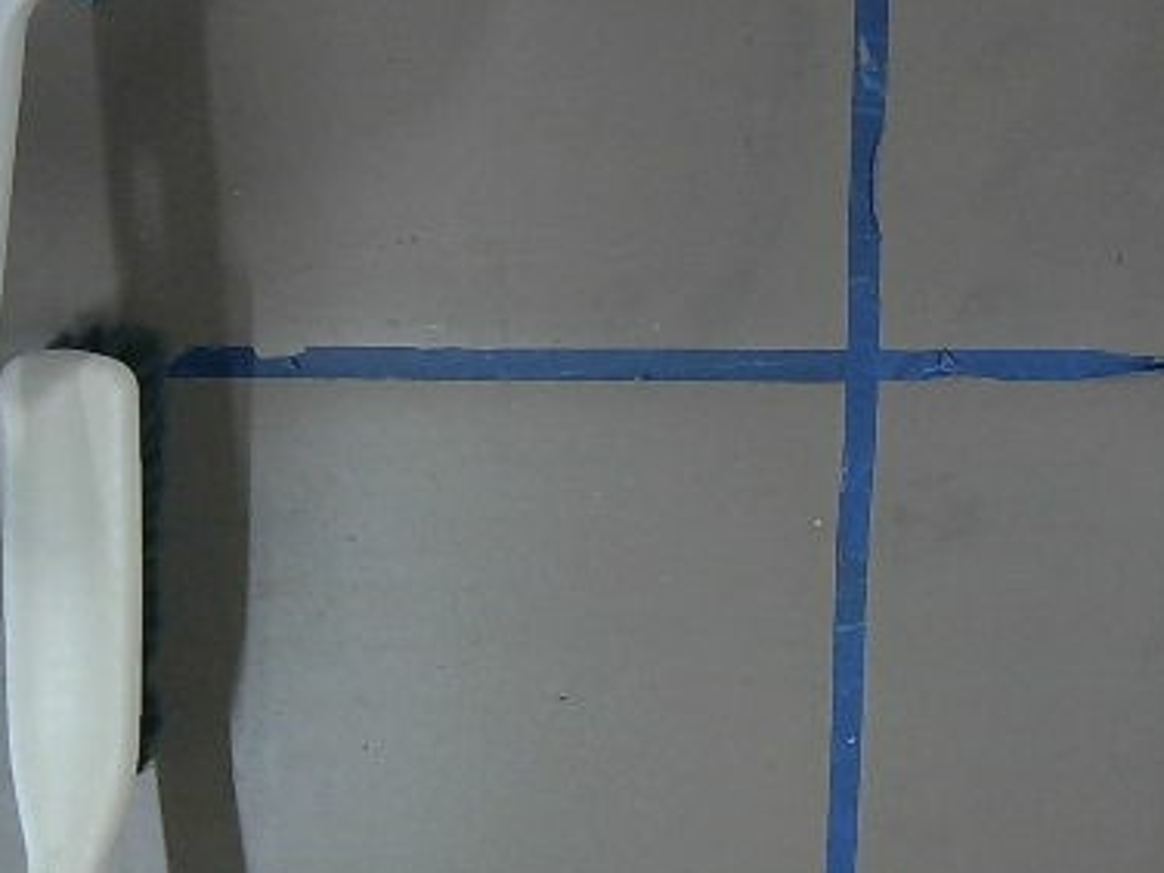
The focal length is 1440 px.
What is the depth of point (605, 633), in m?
0.467
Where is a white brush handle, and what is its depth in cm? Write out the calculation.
Pixel: (69, 453)
Edge pixels: (13, 781), (131, 781)
Size in pixels = 131 − 13 = 118 px
Physical size ≈ 3.3 cm
Depth = focal length × physical size ÷ size in pixels = 1440 × 3.3 ÷ 118 = 40.3 cm
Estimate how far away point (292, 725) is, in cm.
47.5
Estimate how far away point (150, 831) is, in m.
0.483
